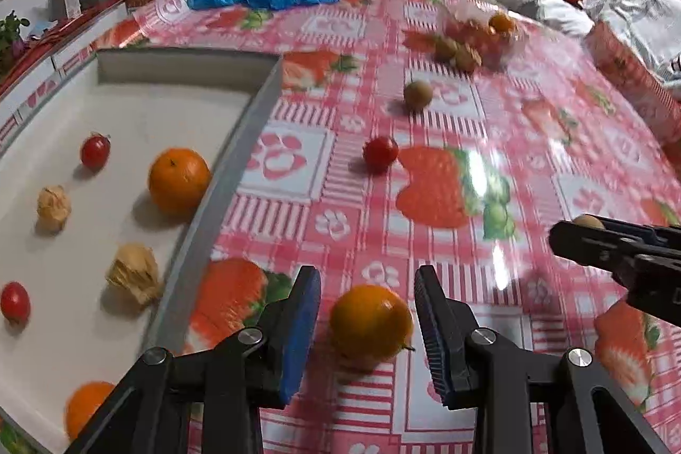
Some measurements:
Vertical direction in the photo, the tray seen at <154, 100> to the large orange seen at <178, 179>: down.
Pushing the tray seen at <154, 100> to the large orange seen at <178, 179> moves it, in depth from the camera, closer
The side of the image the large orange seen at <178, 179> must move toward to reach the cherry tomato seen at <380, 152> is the right.
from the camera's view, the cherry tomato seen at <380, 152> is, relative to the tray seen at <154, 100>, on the right.
